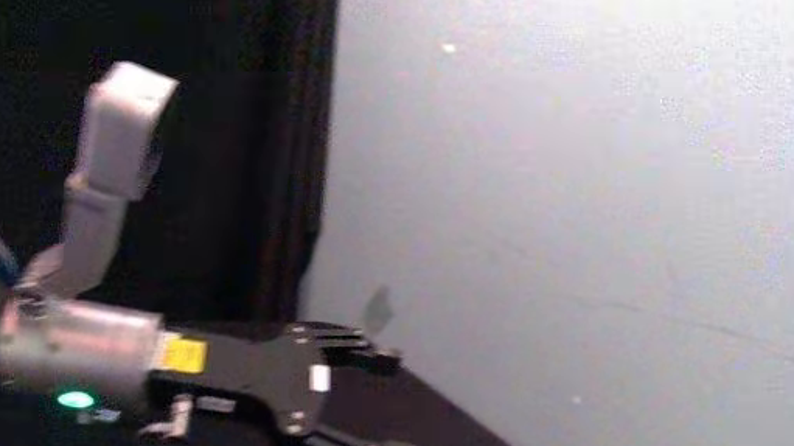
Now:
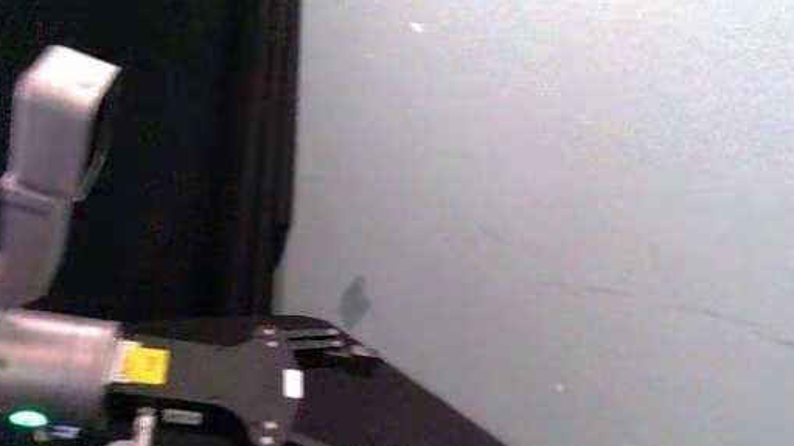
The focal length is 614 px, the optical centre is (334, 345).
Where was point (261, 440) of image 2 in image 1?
[289, 428]
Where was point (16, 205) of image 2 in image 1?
[78, 203]
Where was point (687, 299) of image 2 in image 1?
[701, 316]
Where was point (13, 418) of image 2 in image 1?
[61, 399]
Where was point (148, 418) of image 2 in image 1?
[185, 404]
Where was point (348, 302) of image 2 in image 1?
[372, 311]
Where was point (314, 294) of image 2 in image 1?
[340, 301]
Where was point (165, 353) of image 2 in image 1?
[203, 345]
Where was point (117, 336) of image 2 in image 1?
[160, 327]
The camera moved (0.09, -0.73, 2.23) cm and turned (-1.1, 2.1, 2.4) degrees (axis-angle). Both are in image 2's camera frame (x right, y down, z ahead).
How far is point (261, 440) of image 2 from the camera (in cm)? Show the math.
In image 1: (289, 428)
Lens distortion: small
Corrected for the turn = (289, 428) rotated by (1.1, -2.1, -2.4) degrees = (270, 419)
Disparity in y = 419 - 440 = -21 px
Pixels from centre = 419 - 345 = 74 px
Depth = (focal length · move down - pixels from centre · move ahead) / disparity = (614 · (-0.73) - 74 · 2.23) / (-21) = (-448.22 - 165.02) / (-21) = -613.24 / (-21) = 29.2 cm
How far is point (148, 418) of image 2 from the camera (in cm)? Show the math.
In image 1: (185, 404)
Lens distortion: small
Corrected for the turn = (185, 404) rotated by (1.1, -2.1, -2.4) degrees = (164, 399)
Disparity in y = 399 - 418 = -19 px
Pixels from centre = 399 - 345 = 54 px
Depth = (focal length · move down - pixels from centre · move ahead) / disparity = (614 · (-0.73) - 54 · 2.23) / (-19) = (-448.22 - 120.42) / (-19) = -568.64 / (-19) = 29.9 cm
